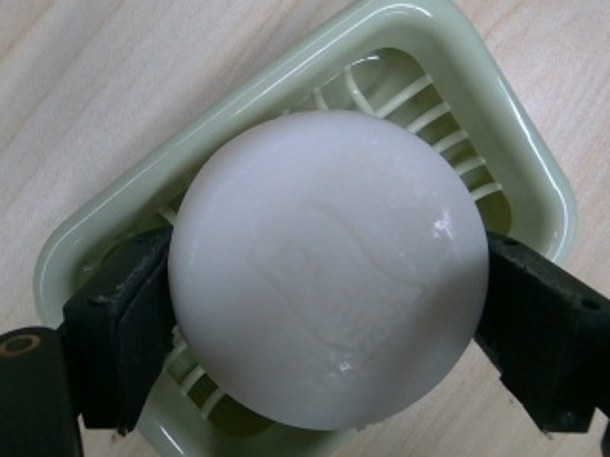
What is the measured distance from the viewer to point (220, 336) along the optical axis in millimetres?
74

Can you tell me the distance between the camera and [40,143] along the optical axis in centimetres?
11.5

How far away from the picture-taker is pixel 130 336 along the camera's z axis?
0.067 meters

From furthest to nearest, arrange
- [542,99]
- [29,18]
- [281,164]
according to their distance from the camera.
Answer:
[542,99], [29,18], [281,164]

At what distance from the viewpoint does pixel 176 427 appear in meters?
0.108

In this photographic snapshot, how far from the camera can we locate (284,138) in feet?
0.238

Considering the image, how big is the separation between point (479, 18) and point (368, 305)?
107mm

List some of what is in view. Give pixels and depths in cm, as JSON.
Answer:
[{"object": "pale green slatted soap dish", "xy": [536, 179], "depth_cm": 10.6}]

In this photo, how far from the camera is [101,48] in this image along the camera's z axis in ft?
0.378

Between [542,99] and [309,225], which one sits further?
[542,99]

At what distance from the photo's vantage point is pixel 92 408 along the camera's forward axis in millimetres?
66

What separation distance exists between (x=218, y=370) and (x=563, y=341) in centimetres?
5.9

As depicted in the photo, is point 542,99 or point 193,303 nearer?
point 193,303

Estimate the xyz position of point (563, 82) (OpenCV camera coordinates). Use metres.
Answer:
(0.083, -0.047, 0.138)

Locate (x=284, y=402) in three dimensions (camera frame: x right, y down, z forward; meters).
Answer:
(-0.004, 0.032, 0.076)

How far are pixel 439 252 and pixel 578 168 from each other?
9.8cm

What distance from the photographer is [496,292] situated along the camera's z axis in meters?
0.085

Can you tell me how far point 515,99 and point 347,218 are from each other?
0.062 meters
